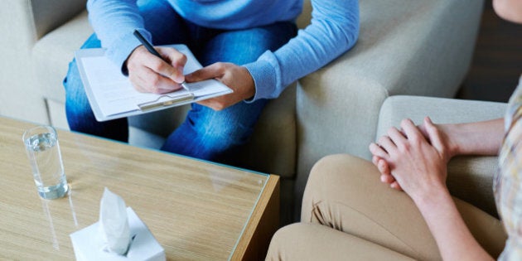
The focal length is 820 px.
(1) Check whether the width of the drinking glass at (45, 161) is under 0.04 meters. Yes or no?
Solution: no
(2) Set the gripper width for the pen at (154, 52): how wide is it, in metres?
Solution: 0.01 meters
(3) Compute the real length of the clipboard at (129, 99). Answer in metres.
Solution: 0.26 meters
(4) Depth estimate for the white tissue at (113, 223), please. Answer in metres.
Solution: 1.23 meters
